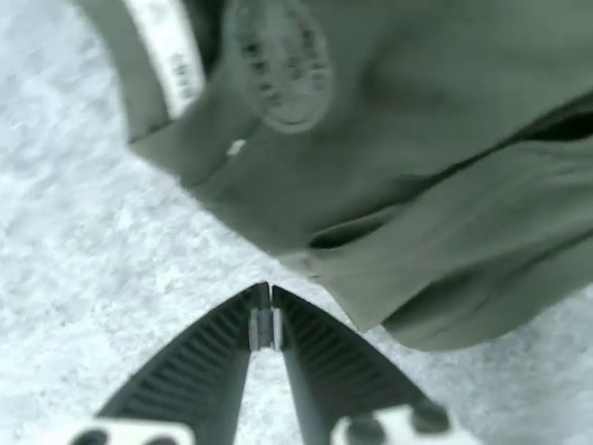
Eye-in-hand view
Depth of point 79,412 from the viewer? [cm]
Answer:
19.6
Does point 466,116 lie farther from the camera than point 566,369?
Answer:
No.
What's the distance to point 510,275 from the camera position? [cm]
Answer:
16.5
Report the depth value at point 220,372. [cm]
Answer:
9.4
